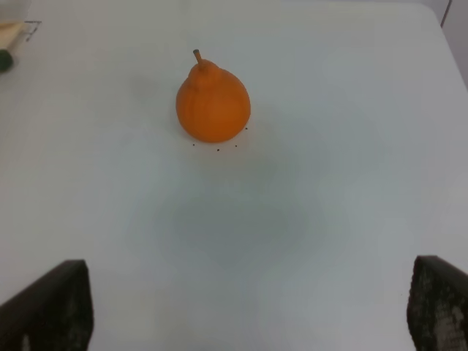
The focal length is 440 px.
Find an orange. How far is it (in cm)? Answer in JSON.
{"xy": [213, 102], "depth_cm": 45.3}
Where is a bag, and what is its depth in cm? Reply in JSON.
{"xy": [11, 33], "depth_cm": 59.6}
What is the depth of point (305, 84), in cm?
57.5
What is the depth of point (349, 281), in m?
0.402
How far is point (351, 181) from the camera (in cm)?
47.4
